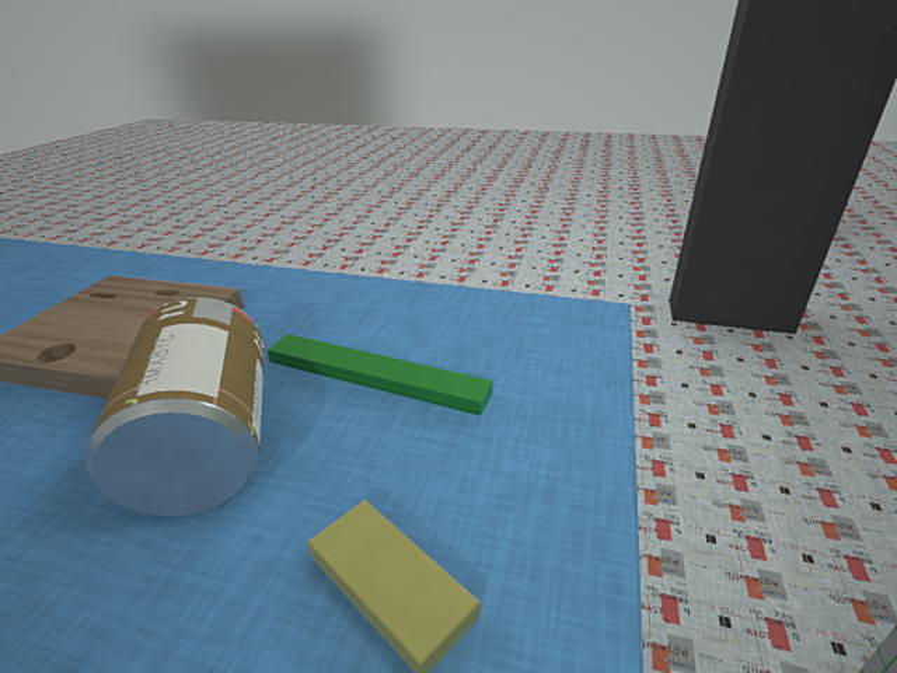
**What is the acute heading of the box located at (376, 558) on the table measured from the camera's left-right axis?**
44 degrees

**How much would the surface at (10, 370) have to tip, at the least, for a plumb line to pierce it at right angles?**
89 degrees

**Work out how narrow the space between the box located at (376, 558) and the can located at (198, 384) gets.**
4.8 centimetres

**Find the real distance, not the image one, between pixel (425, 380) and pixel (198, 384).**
14.1 centimetres

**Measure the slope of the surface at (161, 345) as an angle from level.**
7 degrees

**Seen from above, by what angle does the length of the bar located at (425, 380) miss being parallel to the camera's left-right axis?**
23 degrees

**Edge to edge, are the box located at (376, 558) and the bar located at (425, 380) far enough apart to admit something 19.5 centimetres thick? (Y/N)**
N

